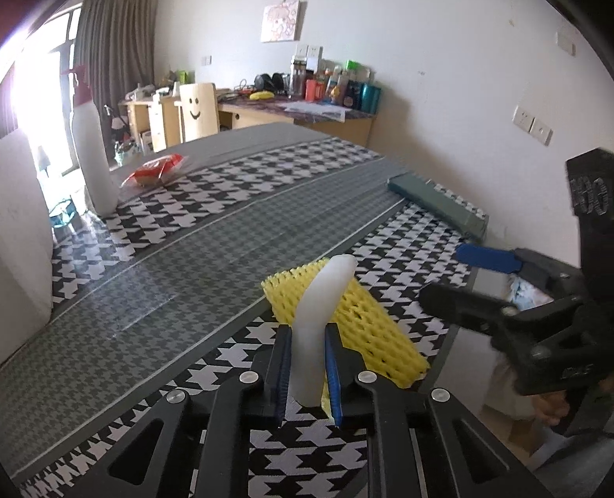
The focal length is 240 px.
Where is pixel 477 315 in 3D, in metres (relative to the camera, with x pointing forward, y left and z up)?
(0.085, -0.076, -0.028)

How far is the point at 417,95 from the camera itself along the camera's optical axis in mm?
842

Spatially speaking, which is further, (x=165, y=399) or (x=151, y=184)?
(x=151, y=184)

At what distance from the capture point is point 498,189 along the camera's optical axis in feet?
2.60

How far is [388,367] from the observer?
0.12m

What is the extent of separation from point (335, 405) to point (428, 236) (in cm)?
24.7

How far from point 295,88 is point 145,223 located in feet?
3.68

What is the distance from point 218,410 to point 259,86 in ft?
4.62

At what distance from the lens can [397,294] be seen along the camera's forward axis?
0.623 feet

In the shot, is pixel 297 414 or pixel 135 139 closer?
pixel 297 414

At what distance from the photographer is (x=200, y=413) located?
0.06 metres

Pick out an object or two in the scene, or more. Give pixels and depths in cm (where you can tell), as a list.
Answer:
- yellow foam net sleeve (364, 321)
- white foam stick (320, 313): 12.5 cm

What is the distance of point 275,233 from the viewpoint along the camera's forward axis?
0.23m

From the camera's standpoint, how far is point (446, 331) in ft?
0.54

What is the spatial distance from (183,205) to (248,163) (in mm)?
137

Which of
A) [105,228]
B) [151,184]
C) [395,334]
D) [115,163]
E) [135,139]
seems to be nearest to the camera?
[395,334]

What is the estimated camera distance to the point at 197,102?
2.861 ft

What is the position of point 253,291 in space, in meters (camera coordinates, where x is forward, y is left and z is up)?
(0.175, 0.040, -0.031)
